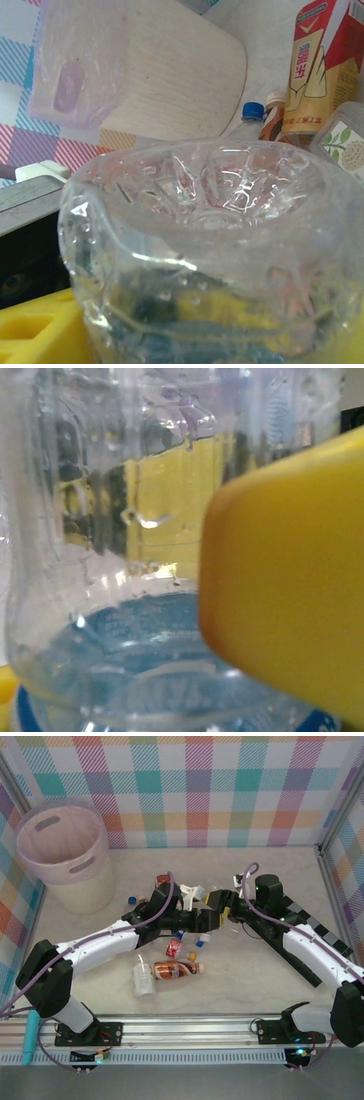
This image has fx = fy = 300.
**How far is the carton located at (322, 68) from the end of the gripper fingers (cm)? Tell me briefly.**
roughly 26.6 cm

